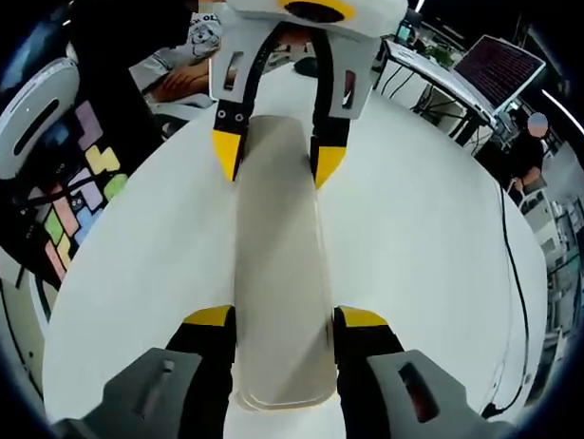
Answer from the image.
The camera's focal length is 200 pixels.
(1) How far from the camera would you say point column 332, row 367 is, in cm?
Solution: Approximately 9.0 cm.
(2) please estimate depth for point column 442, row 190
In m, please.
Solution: Its depth is about 0.229 m.
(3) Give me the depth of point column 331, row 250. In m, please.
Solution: Roughly 0.162 m.
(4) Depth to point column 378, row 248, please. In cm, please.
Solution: About 16.9 cm from the camera.
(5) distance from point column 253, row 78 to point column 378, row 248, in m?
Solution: approx 0.170 m
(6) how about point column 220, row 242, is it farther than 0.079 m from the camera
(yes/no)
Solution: Yes.
